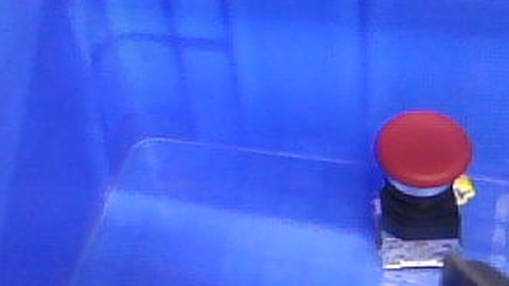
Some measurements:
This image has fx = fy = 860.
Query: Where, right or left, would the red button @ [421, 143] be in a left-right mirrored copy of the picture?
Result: Left
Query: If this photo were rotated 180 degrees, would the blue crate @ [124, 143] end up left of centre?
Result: No
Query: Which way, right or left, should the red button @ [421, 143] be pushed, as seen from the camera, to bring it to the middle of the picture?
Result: Left
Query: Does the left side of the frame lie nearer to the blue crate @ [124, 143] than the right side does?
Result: Yes
